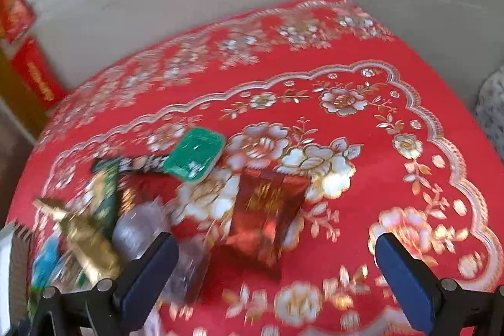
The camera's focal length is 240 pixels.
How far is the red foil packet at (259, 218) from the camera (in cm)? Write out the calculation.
True span ≈ 3.9 cm
Opposite edges: (233, 210), (288, 227)
Apparent span = sqrt((288 - 233)^2 + (227 - 210)^2) = 58 px
Distance from the camera = focal length * true span / apparent span = 240 * 3.9 / 58 = 16.1 cm
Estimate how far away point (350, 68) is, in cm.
25.7
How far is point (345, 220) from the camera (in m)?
0.159
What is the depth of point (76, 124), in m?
0.336
